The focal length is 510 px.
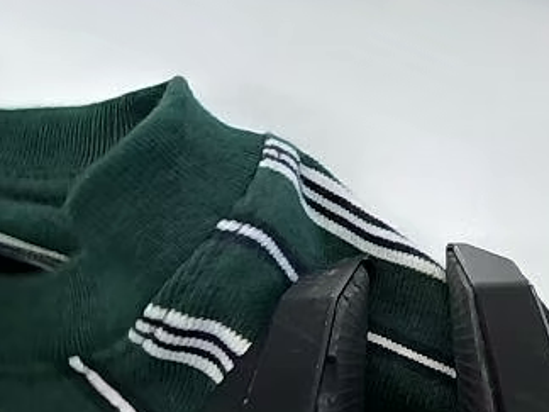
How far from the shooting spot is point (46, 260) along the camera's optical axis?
0.11 m

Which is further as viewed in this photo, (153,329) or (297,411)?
(153,329)

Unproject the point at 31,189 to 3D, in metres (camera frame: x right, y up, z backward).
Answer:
(-0.048, 0.003, -0.115)

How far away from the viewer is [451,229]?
0.11 m

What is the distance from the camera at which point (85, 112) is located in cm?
11.7

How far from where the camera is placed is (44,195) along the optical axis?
114 mm

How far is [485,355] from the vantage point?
2.33 inches

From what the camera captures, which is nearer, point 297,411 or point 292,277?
point 297,411

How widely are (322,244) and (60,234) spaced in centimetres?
5.0

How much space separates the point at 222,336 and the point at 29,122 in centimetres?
6.5

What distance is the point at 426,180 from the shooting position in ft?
0.37

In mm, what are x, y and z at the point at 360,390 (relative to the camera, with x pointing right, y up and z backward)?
(14, -30, -81)

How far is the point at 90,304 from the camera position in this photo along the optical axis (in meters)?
0.10

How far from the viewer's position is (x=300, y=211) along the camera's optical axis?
3.95 inches

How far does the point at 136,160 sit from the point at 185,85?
0.065ft

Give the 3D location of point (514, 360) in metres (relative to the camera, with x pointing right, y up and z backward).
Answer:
(0.029, -0.019, -0.058)

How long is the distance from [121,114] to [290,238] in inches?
1.78

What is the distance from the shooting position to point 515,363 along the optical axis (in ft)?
0.19

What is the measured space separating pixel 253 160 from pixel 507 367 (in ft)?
0.21
